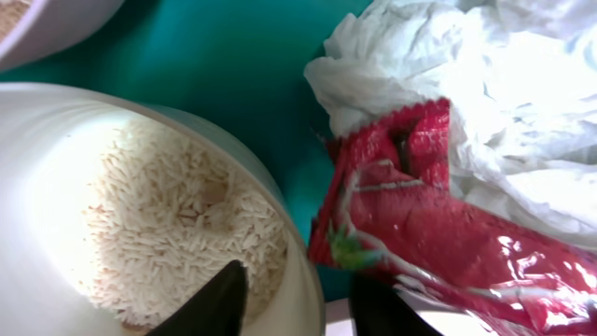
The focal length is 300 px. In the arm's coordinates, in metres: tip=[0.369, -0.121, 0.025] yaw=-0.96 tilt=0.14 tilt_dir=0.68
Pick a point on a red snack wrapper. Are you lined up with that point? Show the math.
Red snack wrapper: pixel (398, 231)
Where the gripper would land: (296, 275)
Error right in the image ≈ 0.022 m
Error up in the image ≈ 0.030 m
Image right, in the arm's axes = (cos(yaw), sin(yaw)) = (cos(-0.96), sin(-0.96)) = (0.574, -0.819)
Image up, in the arm's axes = (-sin(yaw), cos(yaw)) = (0.819, 0.574)
Move = error right · image right + error up · image up = 0.022 · (0.574, -0.819) + 0.030 · (0.819, 0.574) = (0.037, -0.001) m
Goal = tip + move = (0.369, -0.121) + (0.037, -0.001) = (0.406, -0.122) m
Distance to move = √(0.037² + (-0.001)²) = 0.037 m
Lined up (within 0.02 m)? 0.037 ≥ 0.02, so no
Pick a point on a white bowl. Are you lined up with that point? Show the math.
White bowl: pixel (59, 22)
Where the gripper would land: (296, 275)
Error right in the image ≈ -0.055 m
Error up in the image ≈ 0.071 m
Image right, in the arm's axes = (cos(yaw), sin(yaw)) = (cos(-0.96), sin(-0.96)) = (0.574, -0.819)
Image up, in the arm's axes = (-sin(yaw), cos(yaw)) = (0.819, 0.574)
Move = error right · image right + error up · image up = -0.055 · (0.574, -0.819) + 0.071 · (0.819, 0.574) = (0.027, 0.086) m
Goal = tip + move = (0.369, -0.121) + (0.027, 0.086) = (0.396, -0.035) m
Distance to move = √(0.027² + 0.086²) = 0.090 m
Lined up (within 0.02 m)? 0.090 ≥ 0.02, so no
